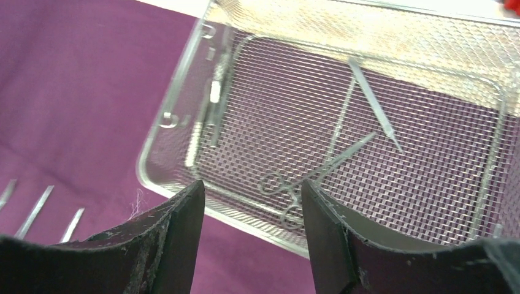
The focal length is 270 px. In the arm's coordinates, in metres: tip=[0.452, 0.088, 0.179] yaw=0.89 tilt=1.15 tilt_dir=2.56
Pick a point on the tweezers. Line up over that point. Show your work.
Tweezers: at (375, 107)
Going straight down, the gripper lands at: (285, 203)
Error right in the picture ≈ 0.105 m
Error up in the picture ≈ 0.104 m
Picture right, in the arm's axes = (cos(yaw), sin(yaw)) = (cos(0.89), sin(0.89)) = (0.629, 0.777)
Picture up, in the arm's axes = (-sin(yaw), cos(yaw)) = (-0.777, 0.629)
Move = error right × picture right + error up × picture up = 0.105 × (0.629, 0.777) + 0.104 × (-0.777, 0.629) = (-0.015, 0.147) m
Target = tip + move = (0.452, 0.088) + (-0.015, 0.147) = (0.437, 0.235) m
Distance to move = √((-0.015)² + 0.147²) = 0.148 m
Lined up already (within 0.02 m)? 0.148 ≥ 0.02, so no
